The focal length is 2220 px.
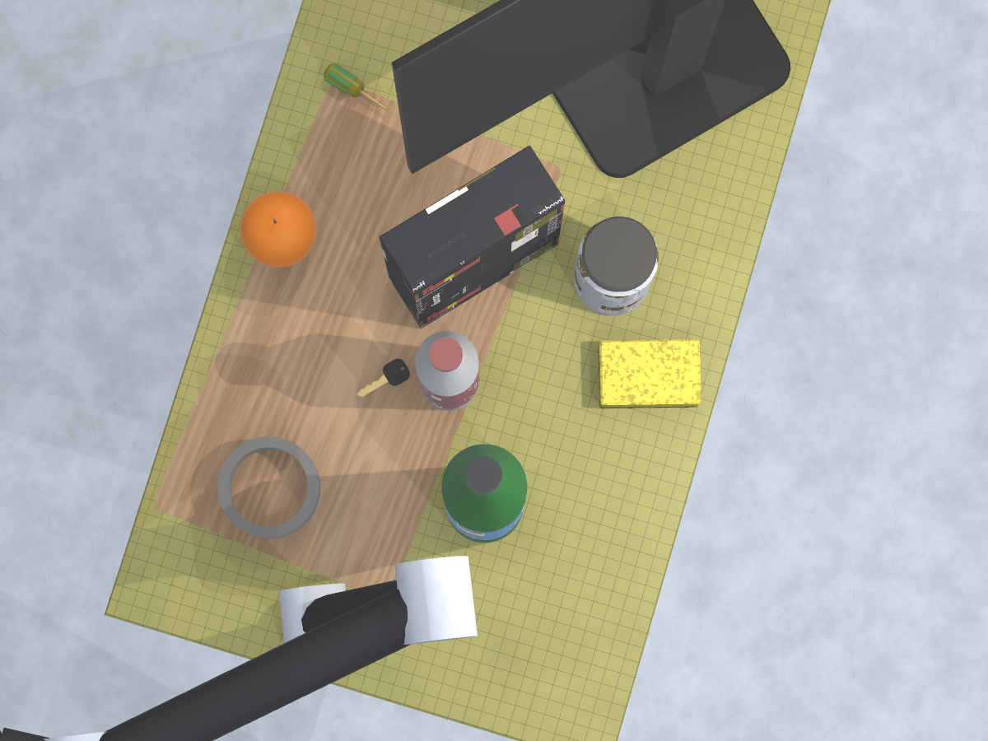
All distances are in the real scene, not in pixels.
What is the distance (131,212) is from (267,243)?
3.334 ft

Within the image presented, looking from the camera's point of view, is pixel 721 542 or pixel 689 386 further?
pixel 721 542

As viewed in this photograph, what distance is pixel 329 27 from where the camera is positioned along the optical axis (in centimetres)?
221.5

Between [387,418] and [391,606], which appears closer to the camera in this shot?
[391,606]

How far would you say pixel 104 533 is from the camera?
9.932 ft

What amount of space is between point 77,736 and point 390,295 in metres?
0.58

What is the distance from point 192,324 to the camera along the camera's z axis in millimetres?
3068

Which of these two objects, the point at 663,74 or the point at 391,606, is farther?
the point at 663,74

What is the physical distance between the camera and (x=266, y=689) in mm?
1769

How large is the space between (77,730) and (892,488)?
115.2 centimetres

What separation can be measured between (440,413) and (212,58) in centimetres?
112.6

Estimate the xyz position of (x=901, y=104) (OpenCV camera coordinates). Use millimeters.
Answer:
(571, -373, 3114)

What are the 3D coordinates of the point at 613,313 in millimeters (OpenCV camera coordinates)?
(116, -55, 2155)

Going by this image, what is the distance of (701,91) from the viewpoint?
7.207 ft

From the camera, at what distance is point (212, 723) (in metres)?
1.78

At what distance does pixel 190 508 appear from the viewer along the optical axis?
7.046 ft

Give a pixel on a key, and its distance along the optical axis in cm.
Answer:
(389,376), 216.2 cm

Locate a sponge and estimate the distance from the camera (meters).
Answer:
(650,374), 2.137 meters

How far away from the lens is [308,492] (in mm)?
2126
